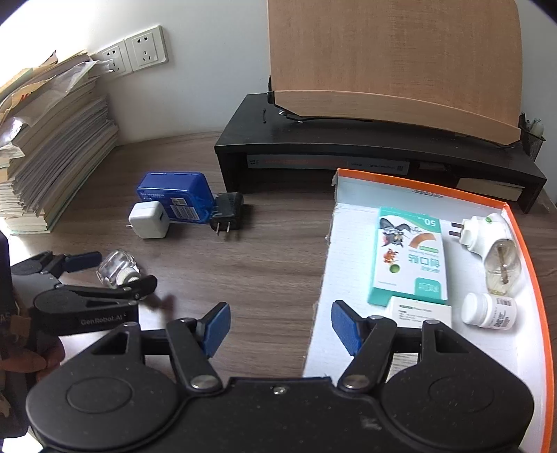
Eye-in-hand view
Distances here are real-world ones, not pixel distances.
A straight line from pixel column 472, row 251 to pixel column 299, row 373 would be 22.9 centimeters long.
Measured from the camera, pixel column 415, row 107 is 26.5 centimeters away.
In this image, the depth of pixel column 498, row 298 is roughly 17.4 centimeters.
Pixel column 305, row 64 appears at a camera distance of 26.6 centimeters.
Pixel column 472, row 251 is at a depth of 23.7 centimeters.
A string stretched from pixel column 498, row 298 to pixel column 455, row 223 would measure 10.1 centimeters.
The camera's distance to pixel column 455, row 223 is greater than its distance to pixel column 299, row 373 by 5.2 centimeters.
